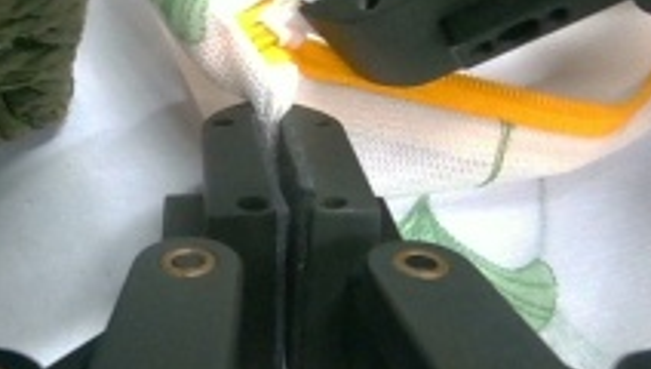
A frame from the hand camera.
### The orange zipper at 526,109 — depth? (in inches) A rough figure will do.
5

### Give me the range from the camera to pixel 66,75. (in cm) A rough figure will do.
9

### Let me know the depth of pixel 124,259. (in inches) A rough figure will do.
4

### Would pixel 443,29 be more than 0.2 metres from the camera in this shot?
no

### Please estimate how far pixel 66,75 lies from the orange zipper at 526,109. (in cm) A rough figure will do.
8

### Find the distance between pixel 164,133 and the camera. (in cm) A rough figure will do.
11

